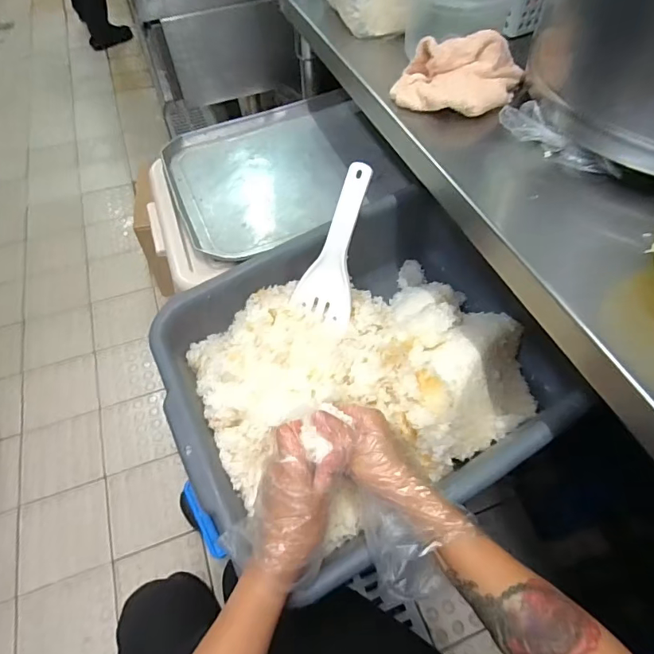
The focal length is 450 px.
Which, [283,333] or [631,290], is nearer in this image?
[631,290]

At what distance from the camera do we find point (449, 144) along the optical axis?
0.575 m

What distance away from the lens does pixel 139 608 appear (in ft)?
1.841

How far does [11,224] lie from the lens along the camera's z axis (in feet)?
5.882

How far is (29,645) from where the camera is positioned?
953 mm

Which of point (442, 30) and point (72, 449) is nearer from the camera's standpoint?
point (442, 30)

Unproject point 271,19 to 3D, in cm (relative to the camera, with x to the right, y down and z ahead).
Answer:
(-13.7, -76.3, 111.9)

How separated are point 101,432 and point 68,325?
1.427ft

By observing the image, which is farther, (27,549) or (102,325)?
(102,325)

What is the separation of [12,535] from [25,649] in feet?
0.839

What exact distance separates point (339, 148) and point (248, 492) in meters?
0.636

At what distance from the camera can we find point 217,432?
514mm

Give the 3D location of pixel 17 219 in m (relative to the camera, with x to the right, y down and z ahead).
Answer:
(-1.240, -0.432, 1.804)

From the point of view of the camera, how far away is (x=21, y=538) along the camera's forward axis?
108.6 centimetres

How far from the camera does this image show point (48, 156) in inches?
78.74

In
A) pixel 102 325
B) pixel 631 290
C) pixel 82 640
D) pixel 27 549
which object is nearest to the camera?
pixel 631 290

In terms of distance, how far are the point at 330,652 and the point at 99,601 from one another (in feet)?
2.625

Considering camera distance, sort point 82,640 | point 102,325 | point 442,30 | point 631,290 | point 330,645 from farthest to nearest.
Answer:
1. point 102,325
2. point 82,640
3. point 442,30
4. point 330,645
5. point 631,290

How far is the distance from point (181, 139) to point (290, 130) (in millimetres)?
209

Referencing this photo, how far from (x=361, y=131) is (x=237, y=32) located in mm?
530

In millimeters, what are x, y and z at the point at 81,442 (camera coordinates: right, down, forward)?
(-667, 315, 1225)

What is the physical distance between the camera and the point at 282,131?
2.903 ft

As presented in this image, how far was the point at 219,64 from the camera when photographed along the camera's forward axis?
1.147 meters
